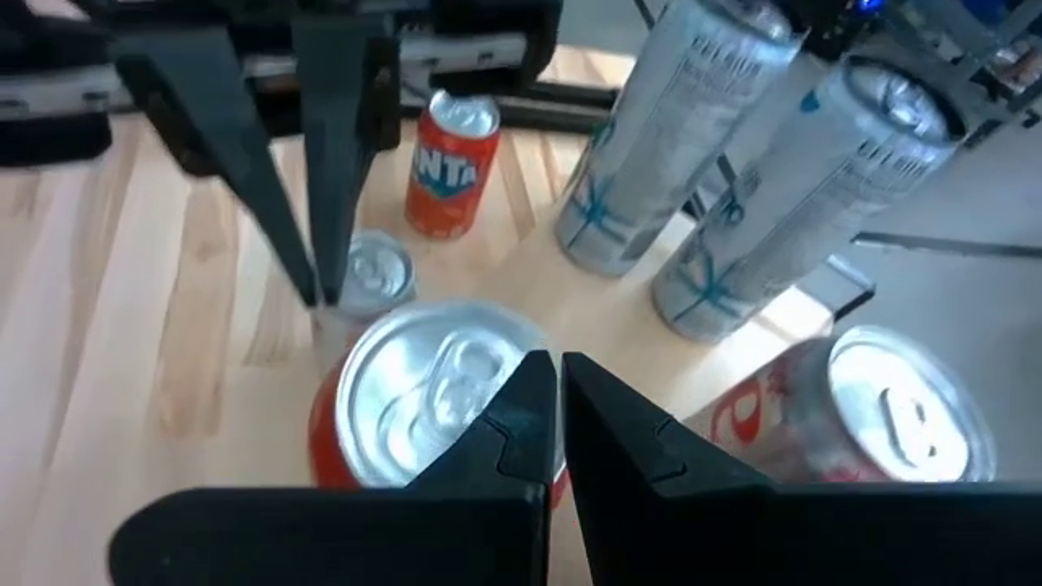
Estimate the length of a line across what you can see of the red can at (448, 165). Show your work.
True size ≈ 6.0 cm
Endpoints: (414, 159), (489, 172)
Size in the image = √((489 - 414)² + (172 - 159)²) = 76 px
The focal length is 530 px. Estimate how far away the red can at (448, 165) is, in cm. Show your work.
Depth = focal length · true size / size in the image = 530 · 6.0 / 76 = 41.8 cm
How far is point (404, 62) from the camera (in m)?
0.18
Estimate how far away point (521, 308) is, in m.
0.29
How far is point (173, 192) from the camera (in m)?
0.44
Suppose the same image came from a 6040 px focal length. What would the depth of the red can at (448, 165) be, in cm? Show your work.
Depth = focal length · true size / size in the image = 6040 · 6.0 / 76 = 476.8 cm
